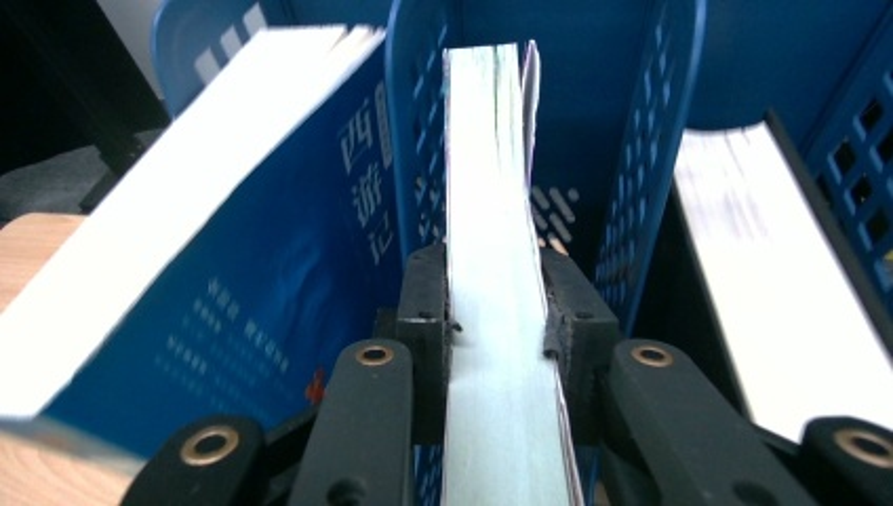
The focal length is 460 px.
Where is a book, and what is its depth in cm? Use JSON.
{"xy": [805, 332], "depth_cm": 12.3}
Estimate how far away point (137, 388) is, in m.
0.11
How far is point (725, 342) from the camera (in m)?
0.12
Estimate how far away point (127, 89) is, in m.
1.33
